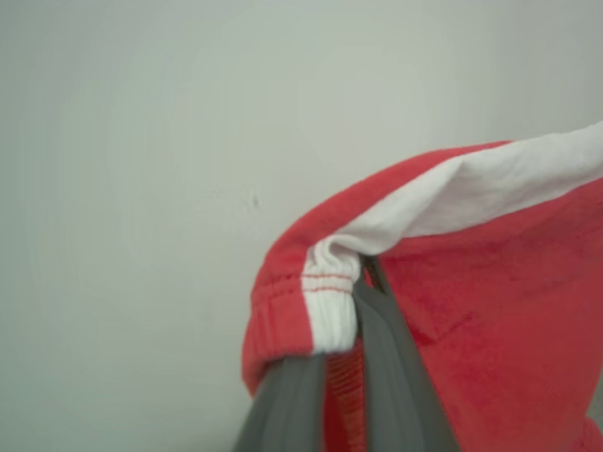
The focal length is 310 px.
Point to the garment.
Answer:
[505, 302]

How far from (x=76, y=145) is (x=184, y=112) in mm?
89

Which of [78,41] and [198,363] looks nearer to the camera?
[78,41]

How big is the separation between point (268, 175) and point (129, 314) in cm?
19.4

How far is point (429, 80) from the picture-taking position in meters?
0.39

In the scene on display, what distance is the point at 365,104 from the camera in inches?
14.17

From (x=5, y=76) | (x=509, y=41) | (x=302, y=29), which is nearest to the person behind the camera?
(x=5, y=76)

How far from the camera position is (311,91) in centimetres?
33.0

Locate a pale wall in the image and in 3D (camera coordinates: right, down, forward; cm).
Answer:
(128, 157), at (-14.9, -6.0, 28.4)

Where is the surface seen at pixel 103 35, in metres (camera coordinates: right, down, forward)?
(-0.156, -0.151, 0.252)

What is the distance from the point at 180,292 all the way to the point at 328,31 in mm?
315

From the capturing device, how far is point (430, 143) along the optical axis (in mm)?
417

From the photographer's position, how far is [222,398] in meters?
0.40

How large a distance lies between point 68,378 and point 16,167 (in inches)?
7.92

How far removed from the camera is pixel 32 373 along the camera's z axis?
0.30 m

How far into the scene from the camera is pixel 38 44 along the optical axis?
0.783 ft

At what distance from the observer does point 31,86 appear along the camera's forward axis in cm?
24.5

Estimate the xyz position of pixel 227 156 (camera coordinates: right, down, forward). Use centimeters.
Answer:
(-7.3, -7.0, 31.5)

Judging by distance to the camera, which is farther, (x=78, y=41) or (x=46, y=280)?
(x=46, y=280)
